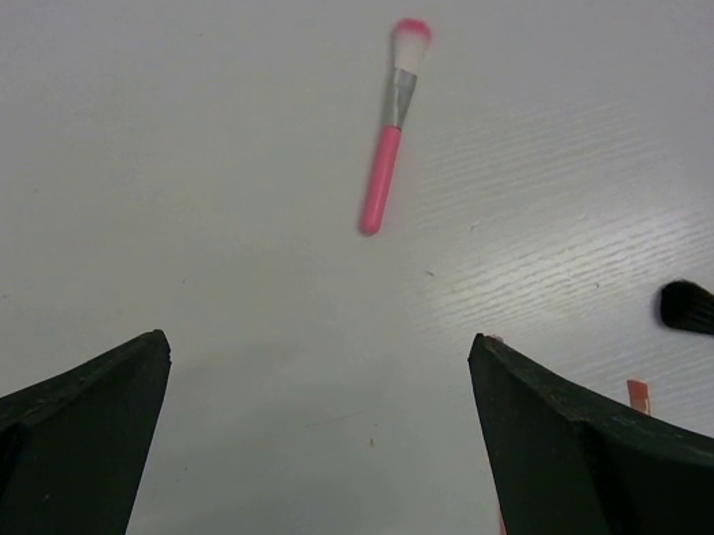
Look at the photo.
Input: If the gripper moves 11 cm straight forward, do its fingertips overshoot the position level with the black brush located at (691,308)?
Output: Yes
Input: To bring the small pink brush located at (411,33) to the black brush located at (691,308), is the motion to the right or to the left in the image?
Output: Right
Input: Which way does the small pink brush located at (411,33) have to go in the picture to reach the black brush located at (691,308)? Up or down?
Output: Down
